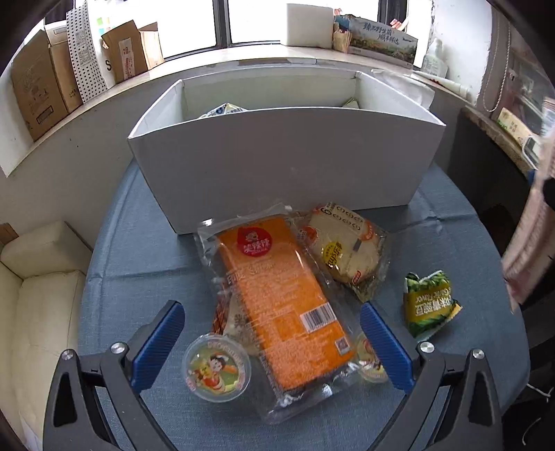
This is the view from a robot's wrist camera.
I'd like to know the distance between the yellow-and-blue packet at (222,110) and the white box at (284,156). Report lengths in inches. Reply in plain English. Estimated: 3.0 inches.
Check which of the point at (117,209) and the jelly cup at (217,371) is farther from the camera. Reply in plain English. The point at (117,209), it's more distant.
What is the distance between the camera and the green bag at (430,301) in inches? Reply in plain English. Estimated at 5.5 inches.
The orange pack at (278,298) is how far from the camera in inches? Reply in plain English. About 5.4 inches from the camera.
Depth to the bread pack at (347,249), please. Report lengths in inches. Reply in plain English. Depth: 6.7 inches.
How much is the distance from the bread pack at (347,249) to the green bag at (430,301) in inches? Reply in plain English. It's about 3.6 inches.
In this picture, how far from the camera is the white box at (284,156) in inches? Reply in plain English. 6.2 inches from the camera.
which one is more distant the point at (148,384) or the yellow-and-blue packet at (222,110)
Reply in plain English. The yellow-and-blue packet at (222,110) lies farther out.
